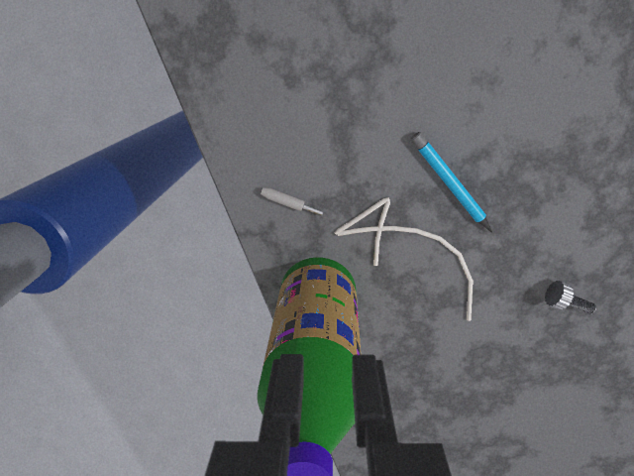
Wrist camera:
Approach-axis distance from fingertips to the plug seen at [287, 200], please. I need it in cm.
Around 23.2 centimetres forward.
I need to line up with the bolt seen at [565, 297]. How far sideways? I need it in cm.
Probably 20.2 centimetres to the right.
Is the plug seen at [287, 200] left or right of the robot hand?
Left, as far as I can tell.
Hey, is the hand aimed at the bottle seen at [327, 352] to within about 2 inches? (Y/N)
N.
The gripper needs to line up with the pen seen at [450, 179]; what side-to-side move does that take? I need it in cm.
Probably 9.8 centimetres to the right.
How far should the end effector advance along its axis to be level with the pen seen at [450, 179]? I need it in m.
The pen seen at [450, 179] is 0.228 metres ahead.
